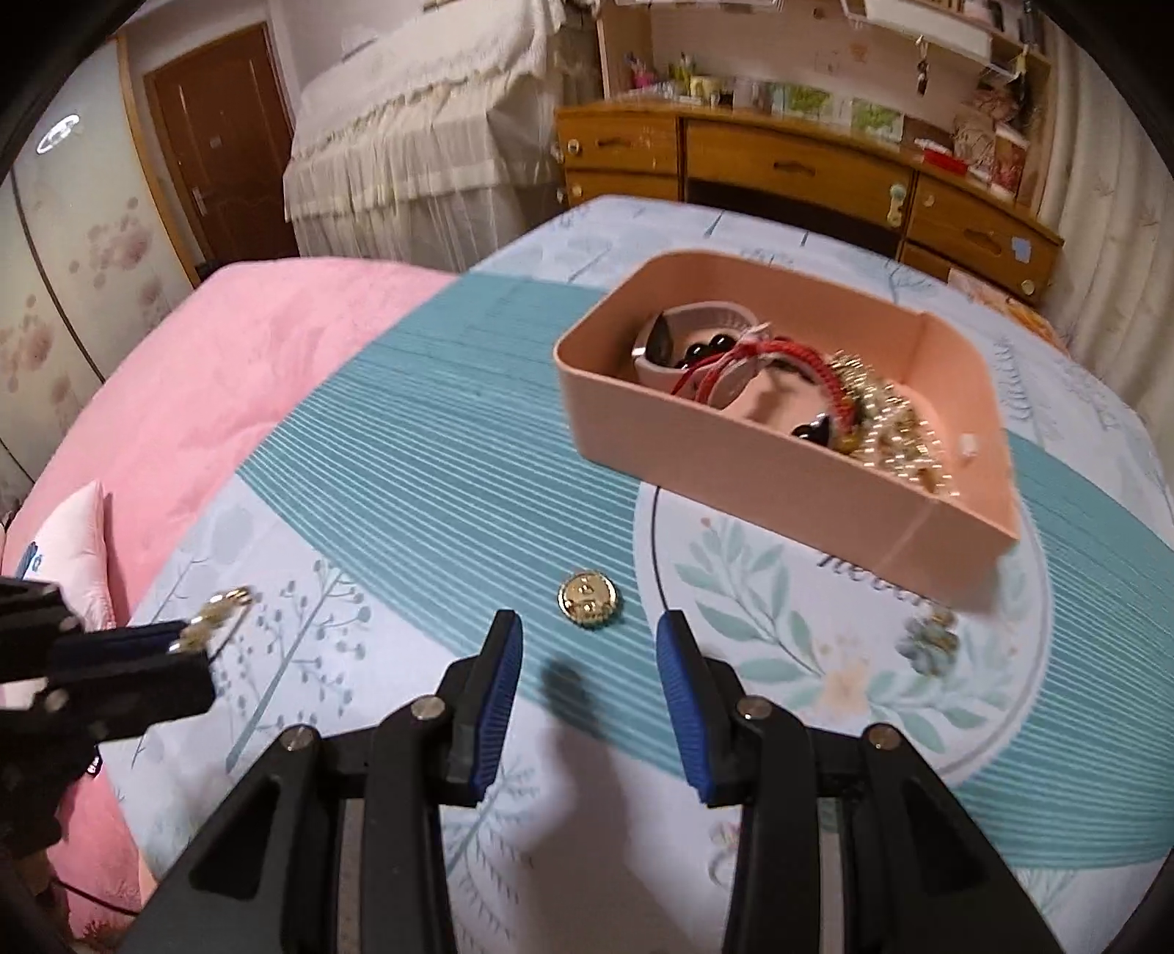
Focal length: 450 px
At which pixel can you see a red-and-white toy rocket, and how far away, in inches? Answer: no red-and-white toy rocket visible
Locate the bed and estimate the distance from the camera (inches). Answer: (410, 440), 8.2 inches
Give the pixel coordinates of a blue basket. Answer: not visible
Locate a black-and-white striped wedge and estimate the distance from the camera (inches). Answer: black-and-white striped wedge not found
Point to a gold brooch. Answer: (588, 599)
